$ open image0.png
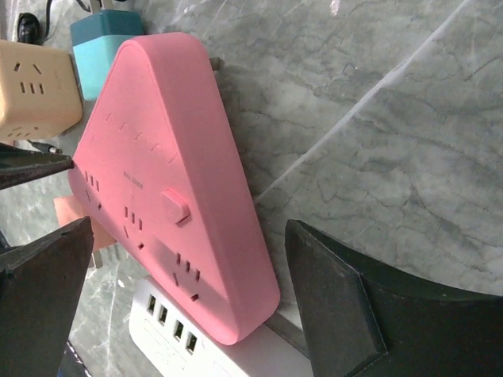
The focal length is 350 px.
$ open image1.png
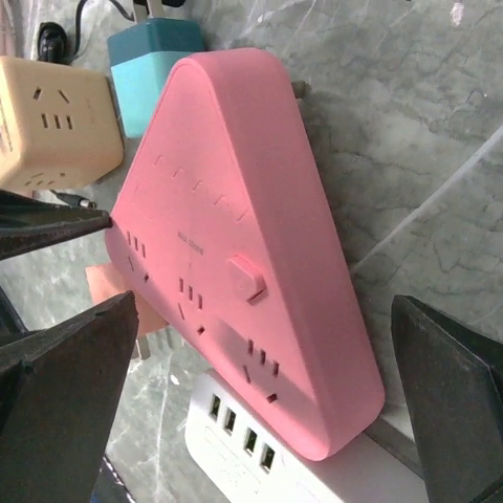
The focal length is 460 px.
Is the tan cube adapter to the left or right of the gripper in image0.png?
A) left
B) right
A) left

